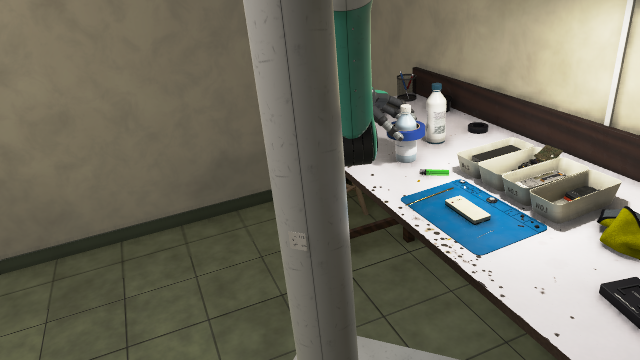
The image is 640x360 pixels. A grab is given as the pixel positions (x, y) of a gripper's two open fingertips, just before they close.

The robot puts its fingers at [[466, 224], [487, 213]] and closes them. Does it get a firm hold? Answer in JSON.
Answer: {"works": true}

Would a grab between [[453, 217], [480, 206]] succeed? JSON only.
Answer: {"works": true}

